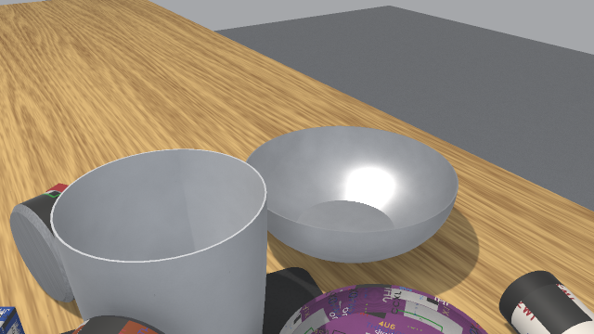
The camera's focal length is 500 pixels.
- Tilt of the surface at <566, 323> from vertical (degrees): 63
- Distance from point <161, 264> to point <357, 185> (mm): 301
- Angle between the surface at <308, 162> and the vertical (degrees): 36
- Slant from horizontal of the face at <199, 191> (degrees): 88
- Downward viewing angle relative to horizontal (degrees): 29
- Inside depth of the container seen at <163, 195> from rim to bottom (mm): 114
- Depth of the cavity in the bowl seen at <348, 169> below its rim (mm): 64
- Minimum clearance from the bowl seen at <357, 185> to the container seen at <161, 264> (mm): 22
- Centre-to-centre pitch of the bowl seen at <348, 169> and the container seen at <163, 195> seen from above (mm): 181
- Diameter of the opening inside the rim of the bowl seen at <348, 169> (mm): 188
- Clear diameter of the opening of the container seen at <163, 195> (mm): 128
